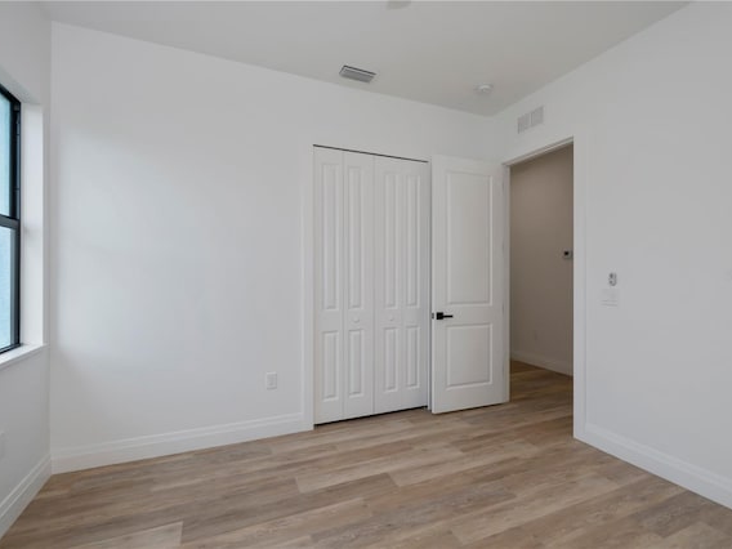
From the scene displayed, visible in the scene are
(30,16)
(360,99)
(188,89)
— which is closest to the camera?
(30,16)

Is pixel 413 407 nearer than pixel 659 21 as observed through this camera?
No

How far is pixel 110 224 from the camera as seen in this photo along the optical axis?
7.82ft

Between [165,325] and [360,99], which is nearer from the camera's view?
[165,325]

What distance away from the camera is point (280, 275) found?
2.84m

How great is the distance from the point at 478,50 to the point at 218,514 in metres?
3.40

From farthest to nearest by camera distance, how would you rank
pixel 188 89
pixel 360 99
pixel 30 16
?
pixel 360 99 > pixel 188 89 > pixel 30 16

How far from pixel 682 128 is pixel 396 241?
2.04 metres

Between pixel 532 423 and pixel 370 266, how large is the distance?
6.32 ft

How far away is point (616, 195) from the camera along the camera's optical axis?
255 centimetres

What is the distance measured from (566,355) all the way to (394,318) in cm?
275

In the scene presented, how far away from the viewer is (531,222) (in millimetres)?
5176

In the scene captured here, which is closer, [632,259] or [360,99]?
[632,259]

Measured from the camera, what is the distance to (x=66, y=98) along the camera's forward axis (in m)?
2.29

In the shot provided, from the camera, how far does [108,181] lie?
7.80ft

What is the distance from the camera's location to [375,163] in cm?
317

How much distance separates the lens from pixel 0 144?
1.98 m

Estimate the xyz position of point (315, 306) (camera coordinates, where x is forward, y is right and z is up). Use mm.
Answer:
(2975, -429, -264)

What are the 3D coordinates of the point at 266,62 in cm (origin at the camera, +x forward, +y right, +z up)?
(273, -77, 163)

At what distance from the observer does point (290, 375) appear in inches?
114

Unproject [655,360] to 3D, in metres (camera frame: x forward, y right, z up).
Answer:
(2.35, 1.87, -0.55)

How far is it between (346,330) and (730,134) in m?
2.74

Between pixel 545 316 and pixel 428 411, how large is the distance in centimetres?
261
